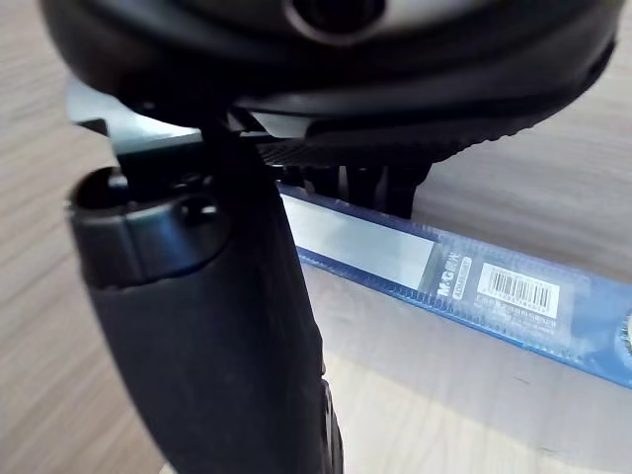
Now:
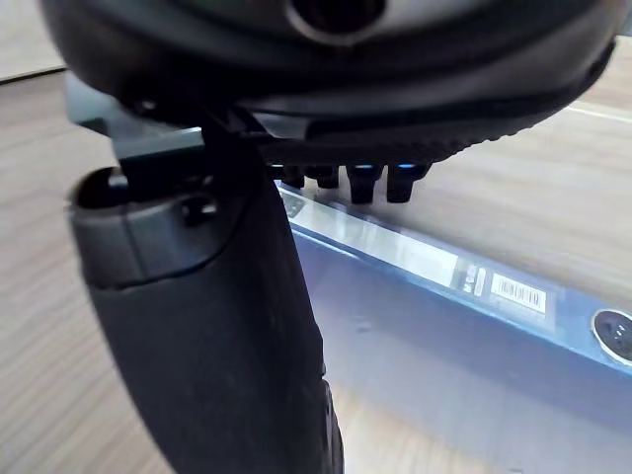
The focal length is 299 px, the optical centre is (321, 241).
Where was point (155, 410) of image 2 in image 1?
on the gripper
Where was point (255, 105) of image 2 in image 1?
on the gripper
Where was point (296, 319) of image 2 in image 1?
on the gripper
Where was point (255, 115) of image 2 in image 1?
on the gripper
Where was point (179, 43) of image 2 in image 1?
on the gripper
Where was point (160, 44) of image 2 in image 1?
on the gripper
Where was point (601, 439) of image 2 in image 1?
out of view
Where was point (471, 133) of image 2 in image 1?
on the gripper
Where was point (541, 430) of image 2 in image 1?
out of view
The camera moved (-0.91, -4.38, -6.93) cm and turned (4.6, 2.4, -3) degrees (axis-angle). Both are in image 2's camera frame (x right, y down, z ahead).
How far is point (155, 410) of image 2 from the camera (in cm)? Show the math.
In image 1: it moves with the camera, so can't triangulate
Depth by eye ≈ 5.5 cm
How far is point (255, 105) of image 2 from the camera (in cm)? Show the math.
In image 1: it moves with the camera, so can't triangulate
Depth by eye ≈ 5.0 cm
